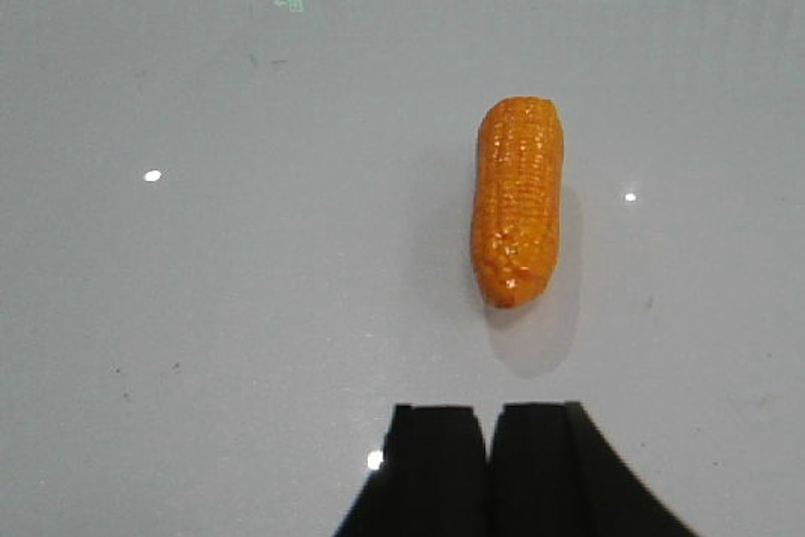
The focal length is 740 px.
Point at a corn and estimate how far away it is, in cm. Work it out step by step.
Location: (520, 133)
Opposite edges: (474, 199), (557, 204)
Span in the image = √((557 - 474)² + (204 - 199)²) = 83 px
Real span ≈ 3.7 cm
Distance = focal length · real span / span in the image = 740 · 3.7 / 83 = 33.0 cm
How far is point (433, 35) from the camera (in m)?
0.540
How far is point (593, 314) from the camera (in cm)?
32.1
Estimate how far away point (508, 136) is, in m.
0.349
